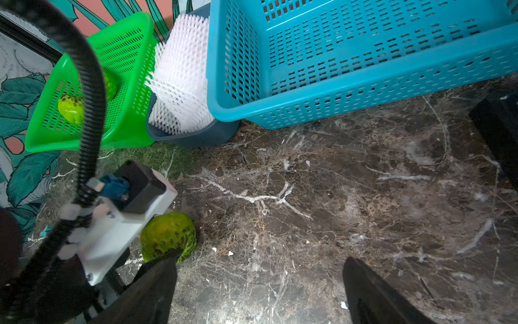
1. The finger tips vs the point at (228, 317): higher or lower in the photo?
Higher
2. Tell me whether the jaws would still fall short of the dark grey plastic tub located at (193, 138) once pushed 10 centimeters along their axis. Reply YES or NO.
YES
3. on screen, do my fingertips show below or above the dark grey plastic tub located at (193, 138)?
Below
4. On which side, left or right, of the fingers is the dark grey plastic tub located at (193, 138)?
Left
